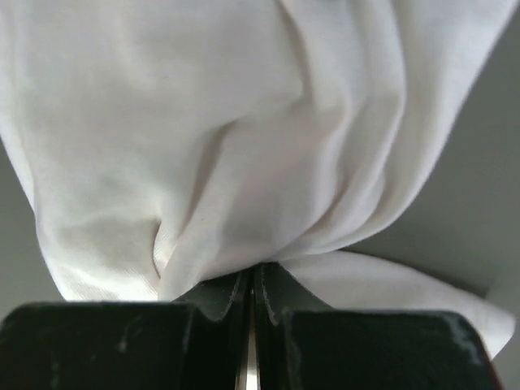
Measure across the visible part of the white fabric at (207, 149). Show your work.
Actual span ≈ 17.4 cm
Edges: (7, 149), (440, 149)
Span in pixels = 440 - 7 = 433 px
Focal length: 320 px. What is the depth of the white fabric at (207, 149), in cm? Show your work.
Depth = focal length * actual span / span in pixels = 320 * 17.4 / 433 = 12.9 cm
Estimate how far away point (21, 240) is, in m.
0.151
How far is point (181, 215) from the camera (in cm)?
13.8
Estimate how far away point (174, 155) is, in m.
0.128
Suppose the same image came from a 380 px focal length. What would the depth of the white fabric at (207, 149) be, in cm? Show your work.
Depth = focal length * actual span / span in pixels = 380 * 17.4 / 433 = 15.3 cm
